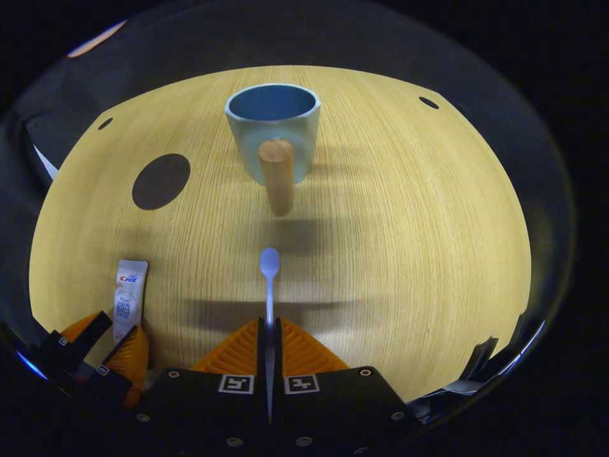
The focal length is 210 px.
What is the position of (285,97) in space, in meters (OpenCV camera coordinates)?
(-0.011, -0.147, 0.162)

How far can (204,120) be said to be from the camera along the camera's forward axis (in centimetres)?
25.1

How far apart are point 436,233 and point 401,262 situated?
0.067 meters

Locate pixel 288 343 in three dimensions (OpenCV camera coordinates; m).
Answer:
(-0.006, 0.078, 0.104)

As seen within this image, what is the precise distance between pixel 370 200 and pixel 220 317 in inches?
7.97

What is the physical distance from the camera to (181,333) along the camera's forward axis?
0.148 metres

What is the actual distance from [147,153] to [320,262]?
0.305 m

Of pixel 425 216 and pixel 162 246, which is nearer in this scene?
pixel 162 246

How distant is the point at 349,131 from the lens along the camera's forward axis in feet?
0.825

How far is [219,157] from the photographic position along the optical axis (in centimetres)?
22.2

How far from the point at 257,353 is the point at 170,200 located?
0.204 meters

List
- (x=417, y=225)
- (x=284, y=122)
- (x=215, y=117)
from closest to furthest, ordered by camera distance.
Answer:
(x=284, y=122)
(x=417, y=225)
(x=215, y=117)

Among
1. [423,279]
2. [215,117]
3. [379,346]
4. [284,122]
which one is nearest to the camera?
[284,122]

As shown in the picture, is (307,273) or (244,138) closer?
(244,138)

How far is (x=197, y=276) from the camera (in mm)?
171

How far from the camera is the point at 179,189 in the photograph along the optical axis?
0.202m

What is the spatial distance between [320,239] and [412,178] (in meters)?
0.155

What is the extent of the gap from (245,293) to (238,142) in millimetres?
153

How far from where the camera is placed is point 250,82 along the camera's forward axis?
11.91 inches

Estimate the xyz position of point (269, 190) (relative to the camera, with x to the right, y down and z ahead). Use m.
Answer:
(-0.025, -0.033, 0.147)

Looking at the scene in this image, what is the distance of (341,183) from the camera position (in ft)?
0.712

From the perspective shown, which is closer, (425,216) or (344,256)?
(344,256)

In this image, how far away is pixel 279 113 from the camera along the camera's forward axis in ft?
0.598
